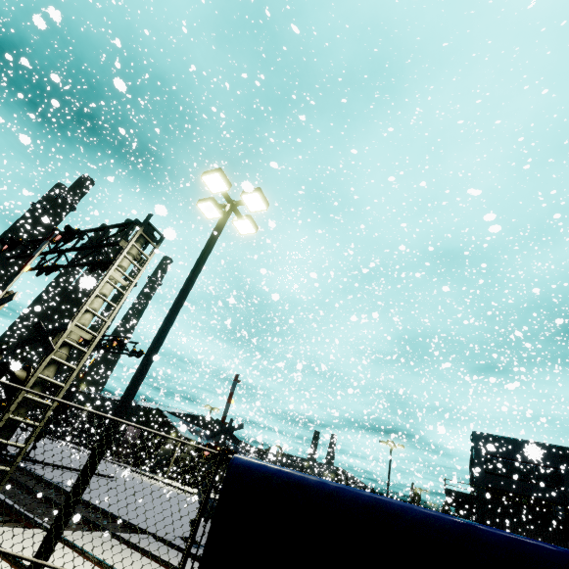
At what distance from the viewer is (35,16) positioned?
12.3 ft

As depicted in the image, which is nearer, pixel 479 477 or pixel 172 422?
pixel 479 477

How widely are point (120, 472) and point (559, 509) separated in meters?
46.2

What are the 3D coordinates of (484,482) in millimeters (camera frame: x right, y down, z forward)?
(22202, 21992, 34552)

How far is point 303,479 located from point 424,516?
135 cm

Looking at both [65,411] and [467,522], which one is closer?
[467,522]

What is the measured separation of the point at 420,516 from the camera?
3.14 metres

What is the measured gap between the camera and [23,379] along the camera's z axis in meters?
6.93

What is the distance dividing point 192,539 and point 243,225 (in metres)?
8.45

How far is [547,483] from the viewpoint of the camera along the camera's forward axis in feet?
107

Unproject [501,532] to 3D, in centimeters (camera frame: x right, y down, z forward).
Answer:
(201, 229, 287)

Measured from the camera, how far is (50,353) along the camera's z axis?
736cm

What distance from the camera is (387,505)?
3.30 m

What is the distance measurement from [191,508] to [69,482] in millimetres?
19185

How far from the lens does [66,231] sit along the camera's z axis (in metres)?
11.0

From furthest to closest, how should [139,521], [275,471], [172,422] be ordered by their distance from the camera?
[172,422] → [139,521] → [275,471]

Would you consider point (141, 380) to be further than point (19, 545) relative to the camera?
No

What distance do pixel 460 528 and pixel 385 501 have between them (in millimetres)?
708

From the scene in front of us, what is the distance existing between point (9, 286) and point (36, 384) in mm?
3046

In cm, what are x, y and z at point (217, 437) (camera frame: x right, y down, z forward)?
(-340, 774, 1585)

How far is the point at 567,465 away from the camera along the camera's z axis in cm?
3272

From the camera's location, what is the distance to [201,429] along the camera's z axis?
54.8 meters

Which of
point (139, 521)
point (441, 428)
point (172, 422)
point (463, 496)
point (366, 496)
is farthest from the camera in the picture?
point (172, 422)
